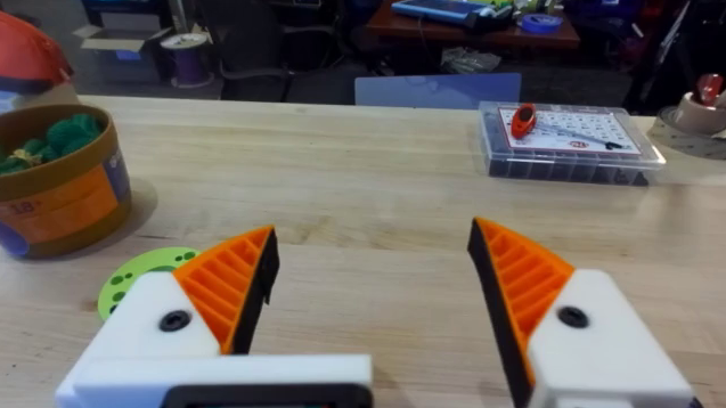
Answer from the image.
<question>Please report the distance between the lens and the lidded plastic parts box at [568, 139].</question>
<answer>19.1 inches</answer>
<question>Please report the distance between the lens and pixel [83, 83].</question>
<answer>100.9 inches</answer>
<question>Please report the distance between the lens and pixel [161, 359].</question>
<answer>4.1 inches</answer>
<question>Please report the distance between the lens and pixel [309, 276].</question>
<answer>14.7 inches</answer>
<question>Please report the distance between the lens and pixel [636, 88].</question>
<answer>87.6 inches</answer>
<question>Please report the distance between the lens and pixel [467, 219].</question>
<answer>17.1 inches</answer>
